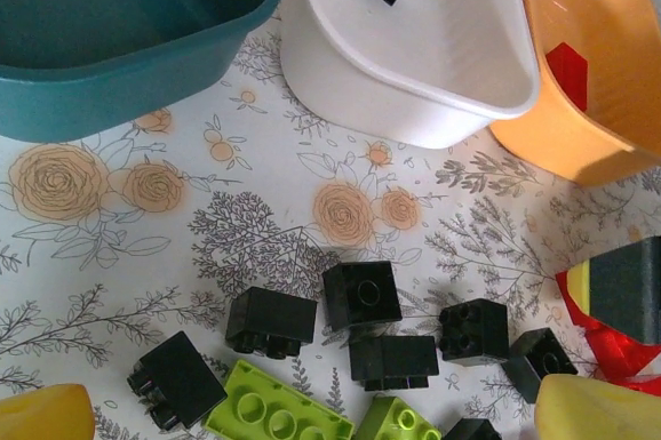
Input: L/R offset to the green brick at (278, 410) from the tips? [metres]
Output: left 0.014
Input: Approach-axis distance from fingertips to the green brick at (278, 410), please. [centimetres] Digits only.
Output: 7.3
